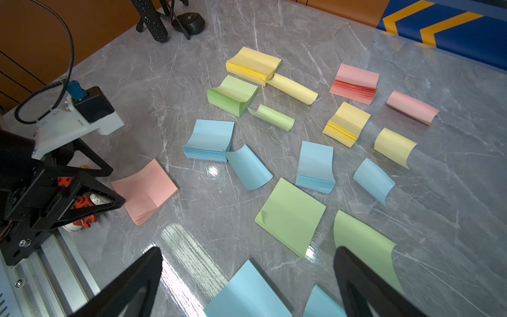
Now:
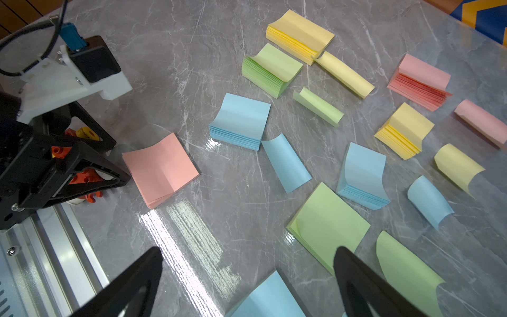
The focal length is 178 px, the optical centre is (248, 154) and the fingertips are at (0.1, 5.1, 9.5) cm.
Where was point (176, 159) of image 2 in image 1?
[158, 180]
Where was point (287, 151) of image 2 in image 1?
[251, 157]
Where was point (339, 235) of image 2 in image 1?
[301, 220]
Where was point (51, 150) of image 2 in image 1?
[58, 180]
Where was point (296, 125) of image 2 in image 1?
[257, 135]
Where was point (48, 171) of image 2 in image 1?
[55, 197]
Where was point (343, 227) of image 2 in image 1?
[303, 212]
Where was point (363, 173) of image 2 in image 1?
[316, 164]
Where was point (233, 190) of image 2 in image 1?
[208, 198]
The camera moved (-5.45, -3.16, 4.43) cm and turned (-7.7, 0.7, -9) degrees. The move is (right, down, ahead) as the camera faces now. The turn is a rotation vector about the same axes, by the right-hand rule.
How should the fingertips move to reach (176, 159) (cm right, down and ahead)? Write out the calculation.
In image 1: (158, 180)
Lens distortion: small
Corrected for the turn = (158, 180) rotated by (7.7, -0.7, 9) degrees = (155, 142)
Shift in x = 155 - 176 = -21 px
Pixels from centre = 155 - 248 = -93 px
Depth = (focal length · move right - pixels from centre · move ahead) / shift = (178 · (-5.45) - (-93) · 4.43) / (-21) = (-970.1 - (-411.99)) / (-21) = -558.11 / (-21) = 26.6 cm
Right of the camera ≈ -10.7 cm
Down from the camera ≈ 0.6 cm
From the fingertips = (right, down, depth) - fingertips = (-10.7, 0.6, 26.6) - (0.1, 5.1, 9.5) = (-10.8, -4.5, 17.1) cm
If I closed now, would that point be between the fingertips? no
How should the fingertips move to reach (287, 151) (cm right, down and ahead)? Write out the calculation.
In image 1: (251, 157)
Lens distortion: small
Corrected for the turn = (251, 157) rotated by (7.7, -0.7, 9) degrees = (250, 133)
Shift in x = 250 - 287 = -37 px
Pixels from centre = 250 - 248 = 2 px
Depth = (focal length · move right - pixels from centre · move ahead) / shift = (178 · (-5.45) - 2 · 4.43) / (-37) = (-970.1 - 8.86) / (-37) = -978.96 / (-37) = 26.5 cm
Right of the camera = (x - centre x) · depth / focal length = (287 - 248) · 26.5 / 178 = 5.8 cm
Down from the camera = (y - centre y) · depth / focal length = (151 - 154) · 26.5 / 178 = -0.4 cm
From the fingertips = (right, down, depth) - fingertips = (5.8, -0.4, 26.5) - (0.1, 5.1, 9.5) = (5.7, -5.5, 17.0) cm
If I closed now, would that point be between the fingertips? no
